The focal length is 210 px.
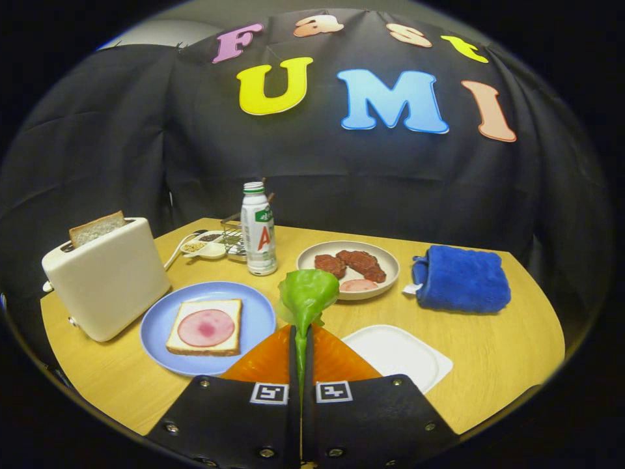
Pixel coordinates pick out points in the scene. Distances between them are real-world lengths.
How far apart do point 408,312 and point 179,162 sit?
3.498 feet

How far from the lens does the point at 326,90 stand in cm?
56.2

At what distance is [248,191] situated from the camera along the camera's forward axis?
37.3cm

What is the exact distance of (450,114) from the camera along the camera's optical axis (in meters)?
0.46

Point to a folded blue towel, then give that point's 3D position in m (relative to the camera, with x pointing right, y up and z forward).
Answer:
(461, 278), at (0.244, -0.078, 0.279)

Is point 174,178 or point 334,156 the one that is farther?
point 174,178

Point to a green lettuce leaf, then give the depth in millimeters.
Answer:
(306, 294), 145 millimeters

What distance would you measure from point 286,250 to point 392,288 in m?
0.29

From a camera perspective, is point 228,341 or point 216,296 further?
point 216,296

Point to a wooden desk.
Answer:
[495,352]

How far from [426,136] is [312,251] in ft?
1.75

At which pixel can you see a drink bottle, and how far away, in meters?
(258, 228), 0.386 meters

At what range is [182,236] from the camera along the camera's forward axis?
0.65m

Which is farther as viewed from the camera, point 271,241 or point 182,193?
point 182,193

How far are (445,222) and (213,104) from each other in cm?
102.1

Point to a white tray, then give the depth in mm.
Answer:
[398,354], 207 mm

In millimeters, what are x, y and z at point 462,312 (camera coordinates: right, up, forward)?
(261, -148, 274)

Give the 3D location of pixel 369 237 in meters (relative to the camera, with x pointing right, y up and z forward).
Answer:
(0.168, -0.009, 0.614)

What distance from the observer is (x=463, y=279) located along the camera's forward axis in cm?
27.7

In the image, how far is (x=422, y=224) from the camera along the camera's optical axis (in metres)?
0.63

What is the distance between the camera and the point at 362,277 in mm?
398

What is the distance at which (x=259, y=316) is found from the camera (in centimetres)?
28.6

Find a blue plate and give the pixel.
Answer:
(157, 326)
